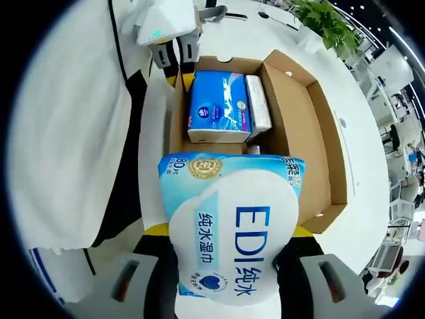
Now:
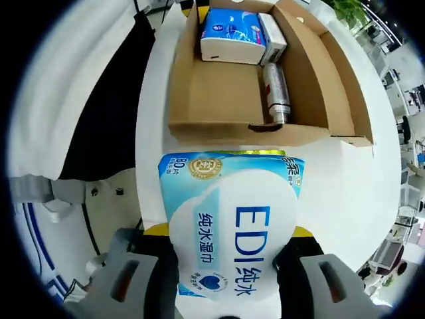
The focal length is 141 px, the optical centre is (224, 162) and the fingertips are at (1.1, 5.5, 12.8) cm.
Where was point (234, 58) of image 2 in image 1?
[221, 140]
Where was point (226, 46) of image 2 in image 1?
[212, 134]
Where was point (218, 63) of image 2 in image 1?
[205, 144]
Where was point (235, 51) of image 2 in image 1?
[221, 136]
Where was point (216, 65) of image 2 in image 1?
[203, 147]
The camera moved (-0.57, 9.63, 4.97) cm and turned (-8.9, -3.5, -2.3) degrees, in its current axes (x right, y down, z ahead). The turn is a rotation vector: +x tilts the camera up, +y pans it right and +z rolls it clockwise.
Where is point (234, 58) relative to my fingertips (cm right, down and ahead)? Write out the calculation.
In image 1: (221, 140)
Lens distortion: too large to triangulate
Estimated depth ~ 18.5 cm
Right of the camera ~ 1.7 cm
Down from the camera ~ -17.3 cm
Offset = (right, down, depth) - fingertips = (1.7, -17.3, 18.5) - (1.1, 5.5, 12.8) = (0.6, -22.8, 5.7) cm
Is that point where the fingertips would close? no
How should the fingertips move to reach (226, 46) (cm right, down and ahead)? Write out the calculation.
In image 1: (212, 134)
Lens distortion: too large to triangulate
Estimated depth ~ 15.7 cm
Right of the camera ~ 0.3 cm
Down from the camera ~ -17.3 cm
Offset = (right, down, depth) - fingertips = (0.3, -17.3, 15.7) - (1.1, 5.5, 12.8) = (-0.8, -22.8, 2.9) cm
Is that point where the fingertips would close? no
